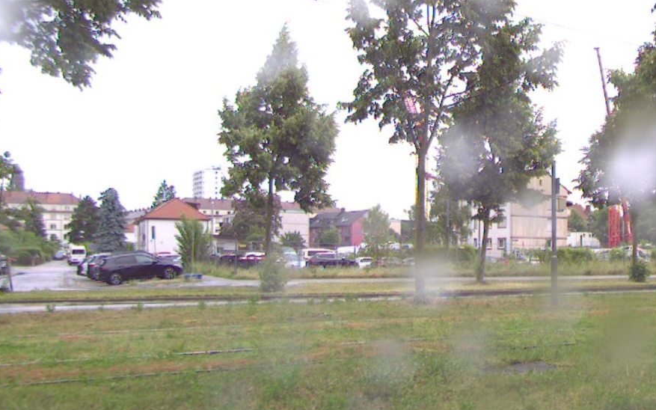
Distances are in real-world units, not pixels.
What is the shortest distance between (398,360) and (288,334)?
239 cm

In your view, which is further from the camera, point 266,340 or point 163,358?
point 266,340

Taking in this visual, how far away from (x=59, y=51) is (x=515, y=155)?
22519 mm

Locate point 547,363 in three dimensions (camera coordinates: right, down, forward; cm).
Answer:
(225, 156, 728)

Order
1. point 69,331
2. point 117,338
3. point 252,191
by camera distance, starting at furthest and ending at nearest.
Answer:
point 252,191 → point 69,331 → point 117,338

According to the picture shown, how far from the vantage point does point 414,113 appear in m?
18.8

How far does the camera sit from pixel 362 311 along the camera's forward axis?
1336cm

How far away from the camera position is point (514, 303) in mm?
15120

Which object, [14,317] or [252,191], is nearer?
[14,317]

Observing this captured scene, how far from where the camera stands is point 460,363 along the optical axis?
25.4 ft

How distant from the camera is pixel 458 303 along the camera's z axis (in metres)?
15.7

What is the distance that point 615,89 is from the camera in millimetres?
23592

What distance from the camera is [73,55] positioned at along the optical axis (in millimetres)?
15819

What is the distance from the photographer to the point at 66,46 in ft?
48.0

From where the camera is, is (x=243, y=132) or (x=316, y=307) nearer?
(x=316, y=307)

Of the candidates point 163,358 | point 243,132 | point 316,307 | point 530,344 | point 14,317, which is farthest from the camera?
point 243,132

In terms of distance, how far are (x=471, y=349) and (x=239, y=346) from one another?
109 inches

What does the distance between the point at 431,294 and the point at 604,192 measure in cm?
2357

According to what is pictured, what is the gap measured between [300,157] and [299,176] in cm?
137

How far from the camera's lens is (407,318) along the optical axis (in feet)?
38.4

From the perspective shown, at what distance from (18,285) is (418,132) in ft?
46.2

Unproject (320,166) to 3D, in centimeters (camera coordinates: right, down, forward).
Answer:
(-24, -150, 3046)

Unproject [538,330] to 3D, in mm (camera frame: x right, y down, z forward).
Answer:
(3002, 1716, 10181)
